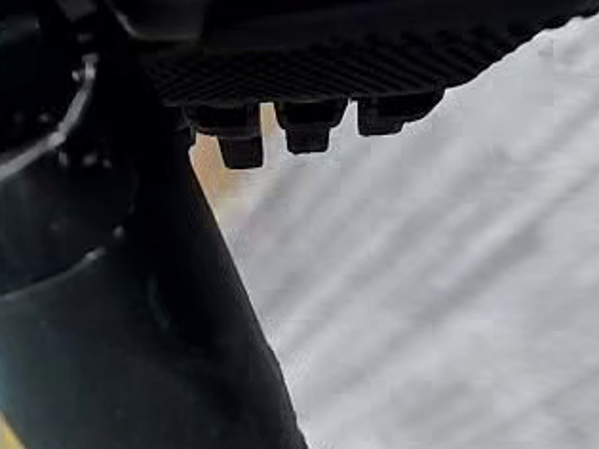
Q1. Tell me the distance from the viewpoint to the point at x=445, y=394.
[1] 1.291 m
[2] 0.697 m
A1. 2

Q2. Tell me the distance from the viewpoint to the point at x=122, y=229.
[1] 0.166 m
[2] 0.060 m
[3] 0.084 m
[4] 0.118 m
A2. 2

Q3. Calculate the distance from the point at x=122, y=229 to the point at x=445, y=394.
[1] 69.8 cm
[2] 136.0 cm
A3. 1

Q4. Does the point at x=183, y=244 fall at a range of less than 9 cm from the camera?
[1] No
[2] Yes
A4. 2

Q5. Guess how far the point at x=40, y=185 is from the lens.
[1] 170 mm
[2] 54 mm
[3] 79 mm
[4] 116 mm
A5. 2

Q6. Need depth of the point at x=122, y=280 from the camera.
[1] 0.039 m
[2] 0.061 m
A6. 2

